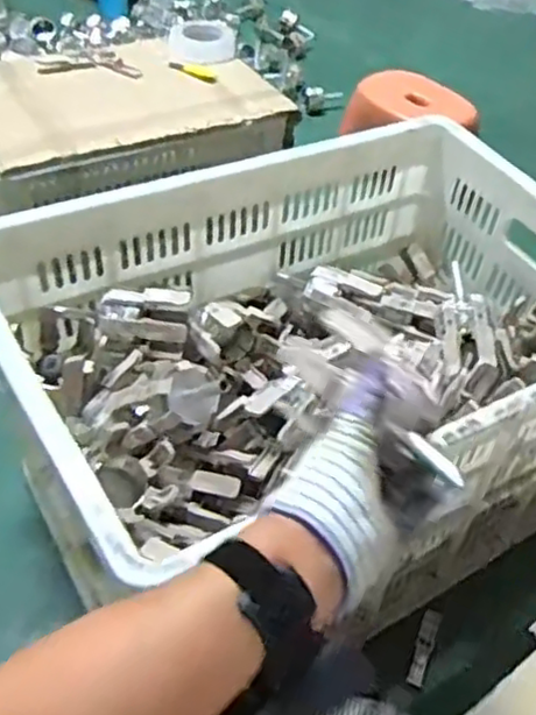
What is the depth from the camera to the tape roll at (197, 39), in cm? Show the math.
Opposite edges: (167, 42), (235, 42)
True span across the view ~ 12.7 cm
Span in the image = 235 - 167 = 68 px
Focal length ~ 750 px
Depth = focal length * true span / span in the image = 750 * 12.7 / 68 = 140.1 cm
